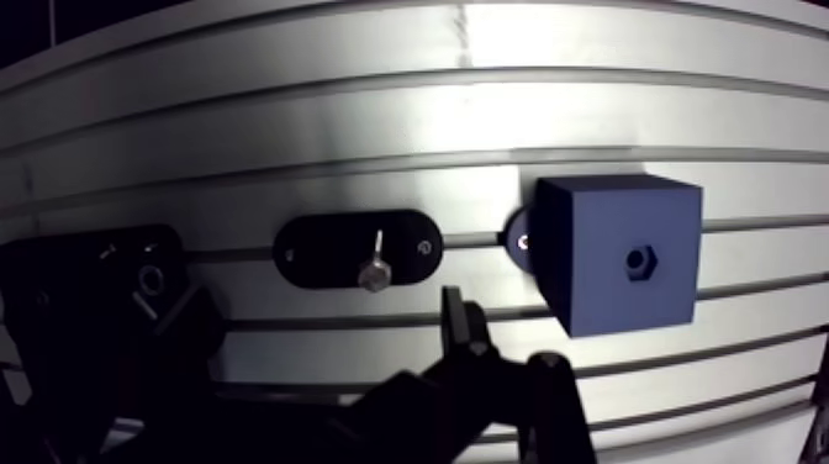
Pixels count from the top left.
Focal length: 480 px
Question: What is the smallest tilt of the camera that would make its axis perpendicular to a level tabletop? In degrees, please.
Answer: 12

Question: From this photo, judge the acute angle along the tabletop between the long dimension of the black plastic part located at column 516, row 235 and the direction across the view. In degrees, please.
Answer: 82

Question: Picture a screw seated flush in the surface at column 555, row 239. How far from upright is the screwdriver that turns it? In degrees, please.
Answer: 85

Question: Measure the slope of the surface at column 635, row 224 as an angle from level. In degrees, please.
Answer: 2

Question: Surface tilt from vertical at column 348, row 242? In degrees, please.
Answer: 76

